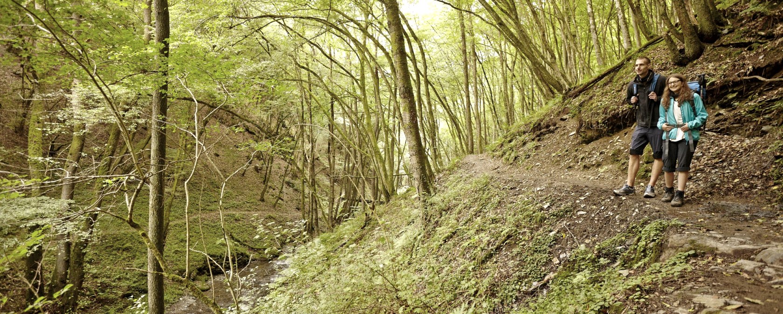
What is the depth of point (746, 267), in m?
2.293
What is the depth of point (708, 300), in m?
2.105
